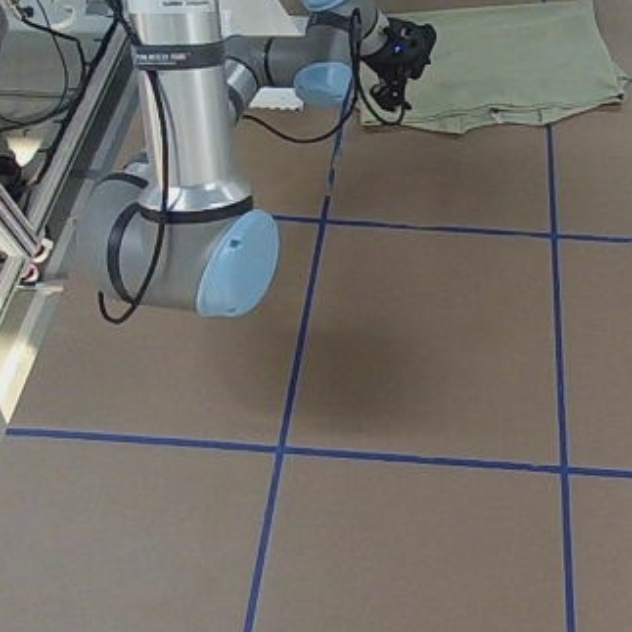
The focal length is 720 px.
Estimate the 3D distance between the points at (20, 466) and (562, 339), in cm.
80.2
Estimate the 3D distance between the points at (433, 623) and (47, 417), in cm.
61.6
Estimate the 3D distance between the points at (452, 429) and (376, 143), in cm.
57.0
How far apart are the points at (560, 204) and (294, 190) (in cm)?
47.4
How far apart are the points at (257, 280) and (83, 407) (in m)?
0.47
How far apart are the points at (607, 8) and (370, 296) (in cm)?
88.5
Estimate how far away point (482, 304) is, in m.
1.16
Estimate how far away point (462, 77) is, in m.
1.45
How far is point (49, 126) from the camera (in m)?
2.35
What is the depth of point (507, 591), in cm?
91.6
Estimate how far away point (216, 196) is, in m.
0.72
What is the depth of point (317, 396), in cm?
106.8
